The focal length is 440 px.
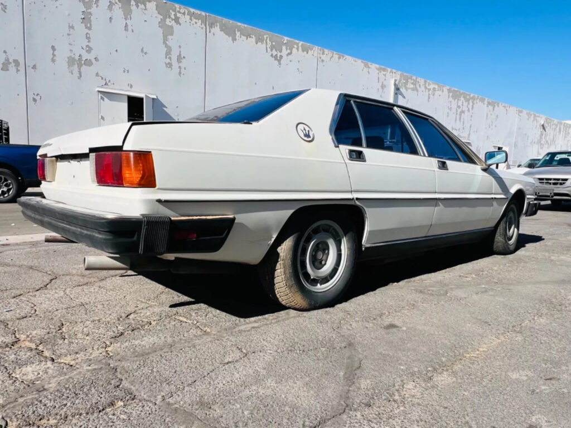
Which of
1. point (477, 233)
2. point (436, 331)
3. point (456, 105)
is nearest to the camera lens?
point (436, 331)

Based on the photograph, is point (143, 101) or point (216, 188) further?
point (143, 101)

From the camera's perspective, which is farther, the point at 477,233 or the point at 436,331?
the point at 477,233

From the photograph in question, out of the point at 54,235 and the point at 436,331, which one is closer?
the point at 436,331

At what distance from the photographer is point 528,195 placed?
5766 millimetres

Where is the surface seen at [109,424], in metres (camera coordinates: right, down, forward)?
(-0.70, 0.84, 1.75)

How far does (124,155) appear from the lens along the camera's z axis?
228 centimetres

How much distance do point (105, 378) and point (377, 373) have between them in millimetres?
1347

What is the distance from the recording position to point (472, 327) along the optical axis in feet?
9.86

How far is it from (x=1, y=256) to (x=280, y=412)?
12.2 ft

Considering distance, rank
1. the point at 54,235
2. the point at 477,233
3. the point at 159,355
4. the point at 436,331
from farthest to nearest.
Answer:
the point at 477,233
the point at 54,235
the point at 436,331
the point at 159,355

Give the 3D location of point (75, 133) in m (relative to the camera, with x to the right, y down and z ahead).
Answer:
(-1.41, -0.54, 2.94)

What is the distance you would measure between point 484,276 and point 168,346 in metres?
3.29

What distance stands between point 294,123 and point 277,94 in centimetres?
62

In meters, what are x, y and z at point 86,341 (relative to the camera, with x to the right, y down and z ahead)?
(-1.13, 0.72, 2.50)

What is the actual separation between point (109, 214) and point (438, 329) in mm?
2188

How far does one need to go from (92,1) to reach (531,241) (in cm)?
1175

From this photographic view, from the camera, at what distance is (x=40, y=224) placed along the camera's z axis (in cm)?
308

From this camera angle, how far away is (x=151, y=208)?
7.36 ft

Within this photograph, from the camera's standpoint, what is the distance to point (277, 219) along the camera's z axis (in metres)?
2.76

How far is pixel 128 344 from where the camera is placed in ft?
8.13

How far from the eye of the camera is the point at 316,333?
2754 millimetres

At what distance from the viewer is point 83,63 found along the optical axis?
11688 mm
